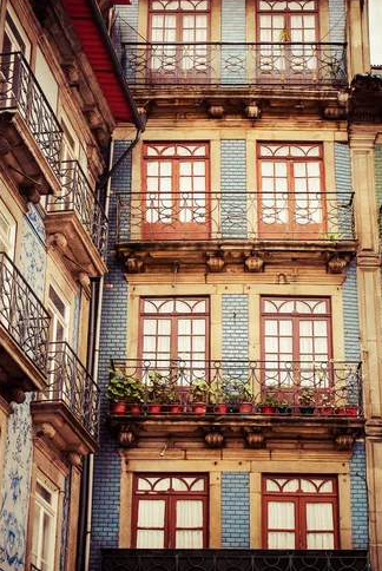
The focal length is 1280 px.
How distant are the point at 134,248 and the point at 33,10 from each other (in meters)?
5.00

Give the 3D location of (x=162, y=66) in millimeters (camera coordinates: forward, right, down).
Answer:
(24542, -553, -4183)

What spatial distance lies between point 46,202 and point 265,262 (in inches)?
191

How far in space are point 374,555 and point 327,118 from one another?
822 cm

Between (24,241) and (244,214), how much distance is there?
20.0ft

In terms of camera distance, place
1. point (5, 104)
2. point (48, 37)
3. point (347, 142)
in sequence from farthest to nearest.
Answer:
1. point (347, 142)
2. point (48, 37)
3. point (5, 104)

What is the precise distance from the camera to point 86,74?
21.6m

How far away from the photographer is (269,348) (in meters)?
22.4

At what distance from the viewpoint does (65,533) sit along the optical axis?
1972 centimetres

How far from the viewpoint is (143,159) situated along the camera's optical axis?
23961 mm

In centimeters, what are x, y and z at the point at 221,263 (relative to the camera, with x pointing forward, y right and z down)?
(2262, 53, -38)

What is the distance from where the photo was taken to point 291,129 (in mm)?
24037

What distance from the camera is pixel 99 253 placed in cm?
2170

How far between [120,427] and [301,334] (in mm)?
3618

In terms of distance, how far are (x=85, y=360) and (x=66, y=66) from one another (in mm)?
4885

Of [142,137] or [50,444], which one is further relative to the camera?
[142,137]

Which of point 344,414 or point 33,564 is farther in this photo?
point 344,414

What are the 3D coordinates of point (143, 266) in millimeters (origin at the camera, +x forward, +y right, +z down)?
(22820, -849, -346)

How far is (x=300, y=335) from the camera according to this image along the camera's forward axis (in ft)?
73.6

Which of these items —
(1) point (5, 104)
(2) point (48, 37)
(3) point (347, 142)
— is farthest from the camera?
(3) point (347, 142)

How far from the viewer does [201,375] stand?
72.5ft

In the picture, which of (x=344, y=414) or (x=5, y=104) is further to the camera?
(x=344, y=414)

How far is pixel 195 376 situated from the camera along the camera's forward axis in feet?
72.3
